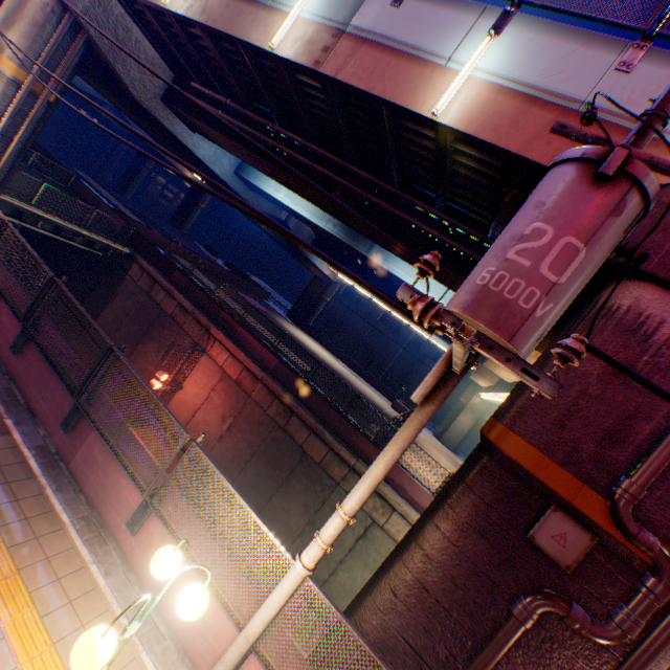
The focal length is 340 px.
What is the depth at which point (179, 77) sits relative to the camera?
15062 millimetres

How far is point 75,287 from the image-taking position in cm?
2267

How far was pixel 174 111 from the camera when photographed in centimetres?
1591

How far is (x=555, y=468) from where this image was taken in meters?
4.71

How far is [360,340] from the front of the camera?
49.6 metres

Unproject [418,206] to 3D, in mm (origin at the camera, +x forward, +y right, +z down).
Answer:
(10047, 2496, -3846)

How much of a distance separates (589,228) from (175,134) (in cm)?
1937

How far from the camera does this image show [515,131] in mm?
6379

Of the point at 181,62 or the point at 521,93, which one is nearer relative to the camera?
the point at 521,93

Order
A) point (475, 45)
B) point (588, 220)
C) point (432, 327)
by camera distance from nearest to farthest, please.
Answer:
point (432, 327), point (588, 220), point (475, 45)

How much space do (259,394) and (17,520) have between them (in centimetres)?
1209

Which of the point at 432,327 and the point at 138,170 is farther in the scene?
the point at 138,170

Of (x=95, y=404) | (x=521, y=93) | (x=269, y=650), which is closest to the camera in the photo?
(x=269, y=650)

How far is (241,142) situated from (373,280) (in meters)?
16.7

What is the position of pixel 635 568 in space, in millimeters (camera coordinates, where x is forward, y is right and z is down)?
(4312, 3875, 3012)

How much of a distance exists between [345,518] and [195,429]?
16.0 metres

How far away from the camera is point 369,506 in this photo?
14164mm

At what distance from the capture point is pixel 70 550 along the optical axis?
4773 millimetres

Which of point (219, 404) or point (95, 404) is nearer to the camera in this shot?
point (95, 404)

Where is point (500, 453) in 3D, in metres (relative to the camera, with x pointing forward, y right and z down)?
(5.02, 2.48, 1.78)

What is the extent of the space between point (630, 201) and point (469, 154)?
5.95 m

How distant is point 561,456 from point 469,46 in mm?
7997

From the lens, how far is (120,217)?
22812mm
